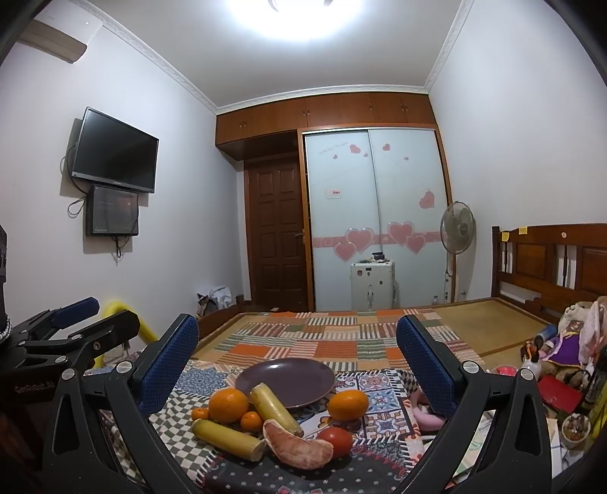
How far off is the tomato at (x=336, y=441) from whoever took this picture? Report lengths in millimeters. Return JSON.
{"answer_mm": 217}
Now determine: the spot at pixel (x=122, y=265) or the spot at pixel (x=199, y=185), which is farther from the camera? Return JSON.
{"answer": "spot at pixel (x=199, y=185)"}
Could you estimate how far the spot at pixel (x=241, y=423) is from the camera? Report lengths in millimeters. Return JSON.
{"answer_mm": 277}
how far away is the spot at pixel (x=246, y=92) from the camera in this shot
Report lengths in millimeters. Return JSON.
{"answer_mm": 2172}
